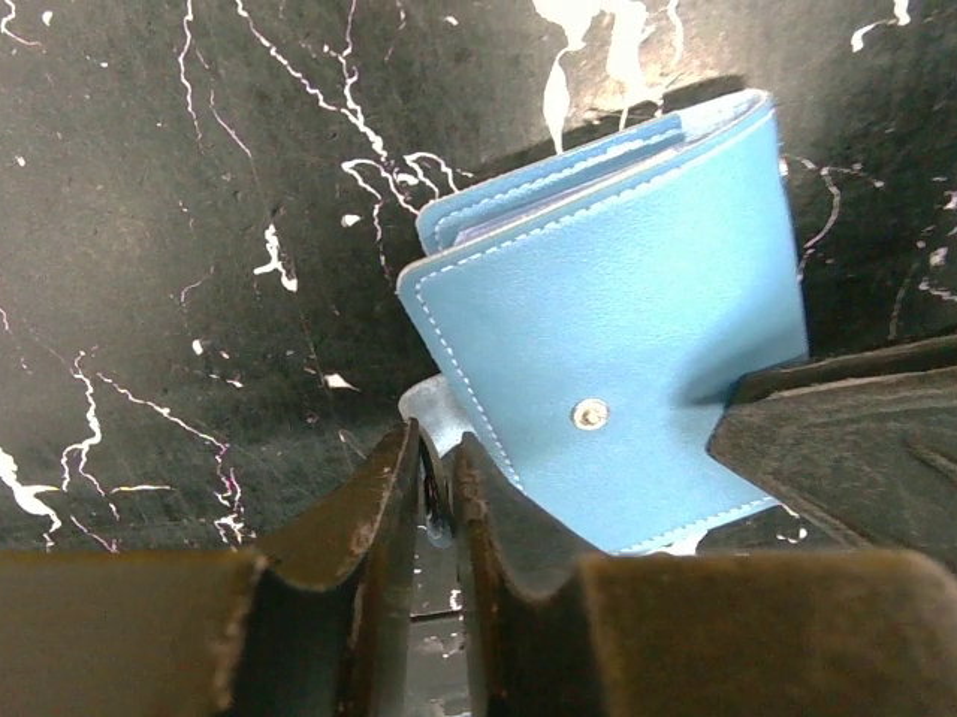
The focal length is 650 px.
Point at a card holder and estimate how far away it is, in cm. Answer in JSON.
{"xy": [601, 298], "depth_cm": 13.0}
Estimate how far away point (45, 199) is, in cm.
13.6
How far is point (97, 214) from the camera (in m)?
0.138
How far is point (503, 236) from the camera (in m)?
0.121
